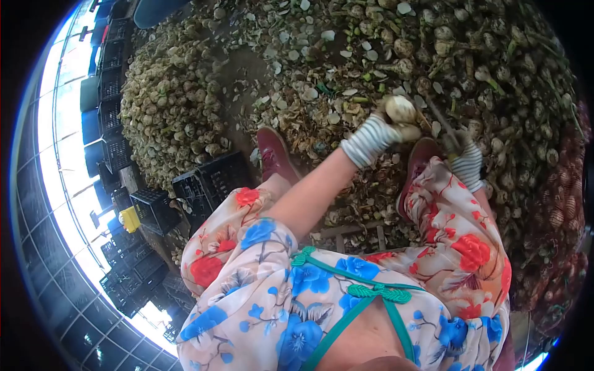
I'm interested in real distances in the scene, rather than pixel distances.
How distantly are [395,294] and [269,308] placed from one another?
0.13 m

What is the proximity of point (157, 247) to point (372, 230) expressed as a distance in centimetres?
273.9

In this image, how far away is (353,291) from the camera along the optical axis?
6.95 inches

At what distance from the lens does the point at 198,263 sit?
28.0cm

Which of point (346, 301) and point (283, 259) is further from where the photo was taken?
point (283, 259)

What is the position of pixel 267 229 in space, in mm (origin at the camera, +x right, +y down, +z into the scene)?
(-62, 62, 273)

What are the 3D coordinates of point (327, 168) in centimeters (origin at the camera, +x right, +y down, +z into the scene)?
(2.8, -3.0, 30.3)

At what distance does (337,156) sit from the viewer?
0.988 feet

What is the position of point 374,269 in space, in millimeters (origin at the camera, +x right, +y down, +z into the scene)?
(78, 100, 206)

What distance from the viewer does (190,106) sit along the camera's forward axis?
695mm

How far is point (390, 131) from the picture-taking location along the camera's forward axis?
0.26 metres

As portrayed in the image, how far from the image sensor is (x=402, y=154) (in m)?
0.49

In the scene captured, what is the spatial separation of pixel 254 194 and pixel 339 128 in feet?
0.95

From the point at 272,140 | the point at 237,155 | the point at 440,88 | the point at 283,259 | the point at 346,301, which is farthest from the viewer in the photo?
the point at 237,155

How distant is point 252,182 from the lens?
767mm

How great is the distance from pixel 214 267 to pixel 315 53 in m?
0.60

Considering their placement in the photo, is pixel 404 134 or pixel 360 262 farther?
pixel 404 134

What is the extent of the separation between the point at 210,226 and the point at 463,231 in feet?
1.45

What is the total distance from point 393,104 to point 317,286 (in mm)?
270

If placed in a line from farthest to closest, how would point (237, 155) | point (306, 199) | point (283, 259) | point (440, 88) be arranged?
point (237, 155) > point (440, 88) > point (306, 199) > point (283, 259)

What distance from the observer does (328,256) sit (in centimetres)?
23.9

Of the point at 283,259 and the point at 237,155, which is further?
the point at 237,155

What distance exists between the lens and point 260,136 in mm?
557
